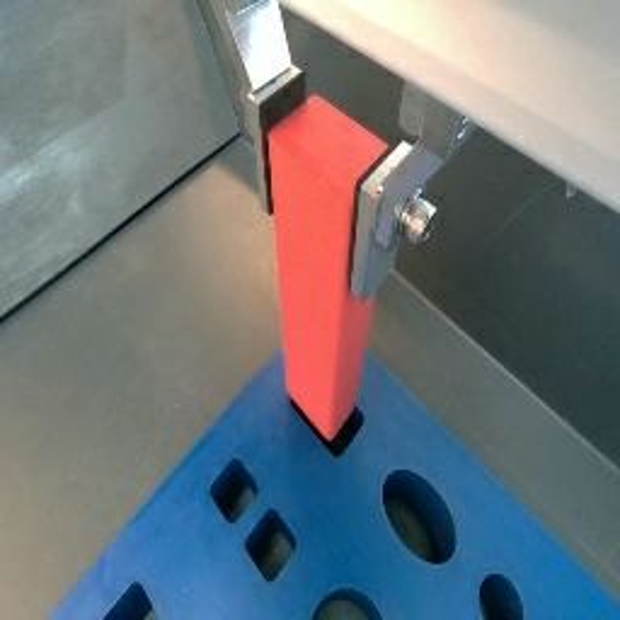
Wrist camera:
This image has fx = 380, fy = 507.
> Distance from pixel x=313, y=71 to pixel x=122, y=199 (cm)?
My estimate is 21.8 cm.
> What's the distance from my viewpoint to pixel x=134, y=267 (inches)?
14.5 in, roughly.
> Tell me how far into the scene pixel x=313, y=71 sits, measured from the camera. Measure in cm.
It's roughly 35.3 cm from the lens.
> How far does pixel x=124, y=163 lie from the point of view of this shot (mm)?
Pixel x=124, y=163 sits about 393 mm away.
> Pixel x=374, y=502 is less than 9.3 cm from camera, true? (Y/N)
N.
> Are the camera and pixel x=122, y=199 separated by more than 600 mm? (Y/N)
N.
